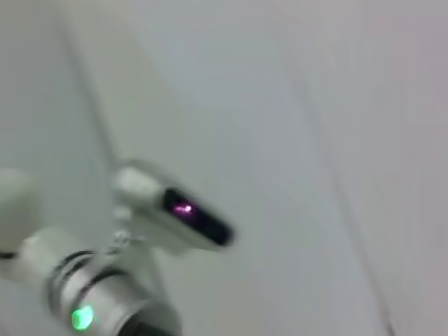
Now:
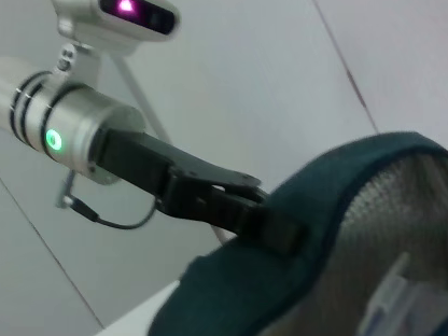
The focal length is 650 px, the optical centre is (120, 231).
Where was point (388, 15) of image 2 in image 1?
[433, 282]
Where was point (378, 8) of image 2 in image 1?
[424, 273]
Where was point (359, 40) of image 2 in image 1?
[400, 300]
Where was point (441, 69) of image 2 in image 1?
out of view
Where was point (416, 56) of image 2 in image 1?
out of view
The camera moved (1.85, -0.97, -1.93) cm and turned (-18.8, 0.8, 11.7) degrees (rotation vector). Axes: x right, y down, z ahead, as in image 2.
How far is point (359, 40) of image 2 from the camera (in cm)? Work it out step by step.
Match in image 1: (400, 300)
Lens distortion: small
Corrected for the turn = (400, 300) rotated by (18.8, -0.8, -11.7) degrees = (385, 26)
Shift in x = 385 - 359 = 26 px
Pixels from centre = 385 - 120 = 265 px
Depth = (focal length * move right - pixels from centre * move ahead) / shift = (650 * 1.85 - 265 * (-1.93)) / 26 = (1202.5 - (-511.45)) / 26 = 1713.95 / 26 = 65.9 cm
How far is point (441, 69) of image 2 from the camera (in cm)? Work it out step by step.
Match in image 1: out of view, so can't triangulate
Depth ~ 58.3 cm
